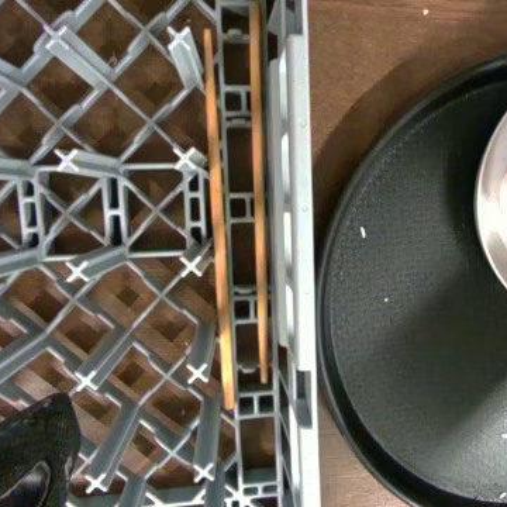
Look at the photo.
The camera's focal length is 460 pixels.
In which direction and by how much should the end effector translate sideways to align with the round tray at pixel (440, 354)? -> Right by 4.0 in.
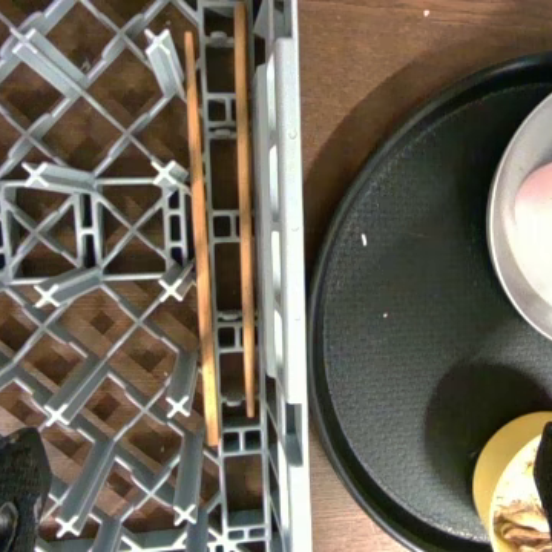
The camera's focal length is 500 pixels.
In which direction and by how much should the end effector translate sideways to align with the round tray at pixel (433, 362)? -> Right by 3.7 in.
